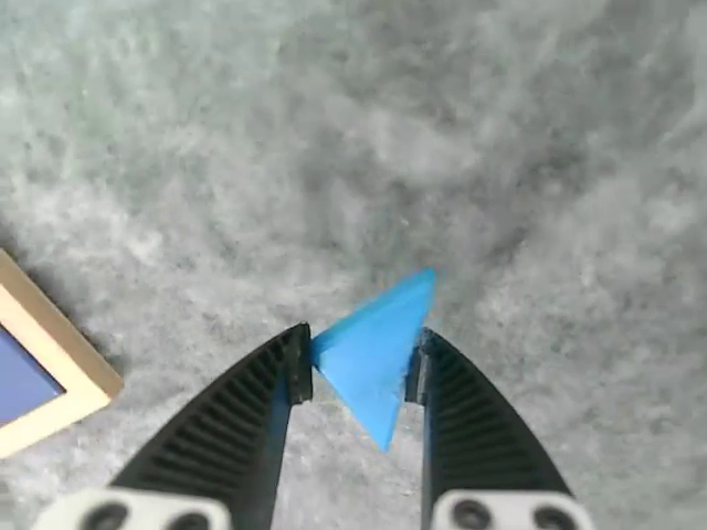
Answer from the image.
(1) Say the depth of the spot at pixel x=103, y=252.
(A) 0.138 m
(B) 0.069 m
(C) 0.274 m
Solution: A
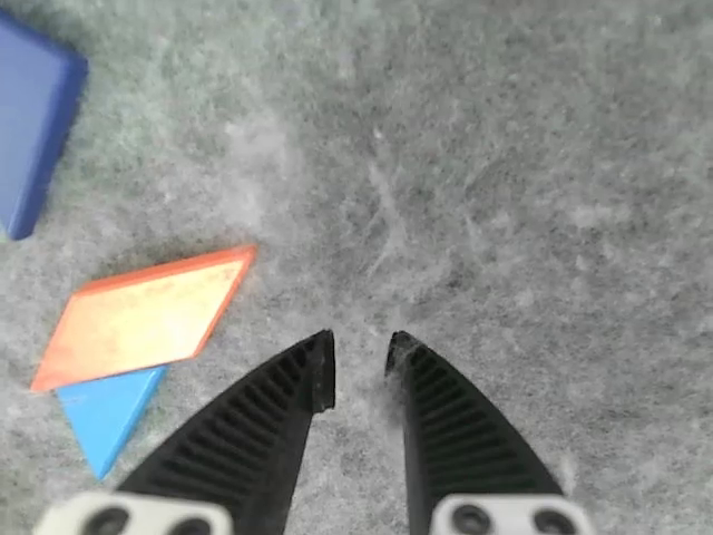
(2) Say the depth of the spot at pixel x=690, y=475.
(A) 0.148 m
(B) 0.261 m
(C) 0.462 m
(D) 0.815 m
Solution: A
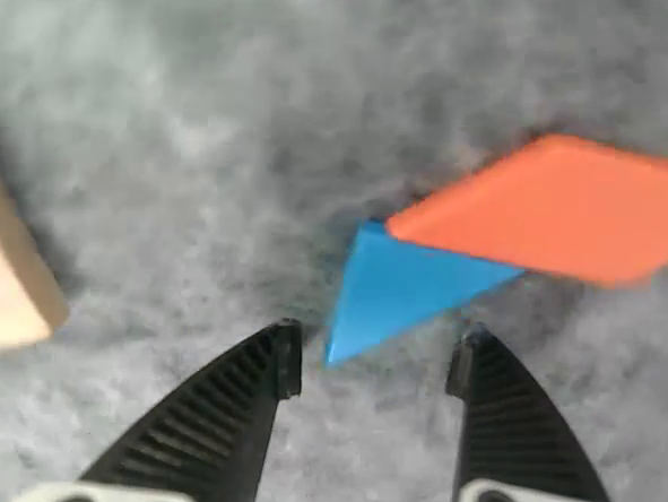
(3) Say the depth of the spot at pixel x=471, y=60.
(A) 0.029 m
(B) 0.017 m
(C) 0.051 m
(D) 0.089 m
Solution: D
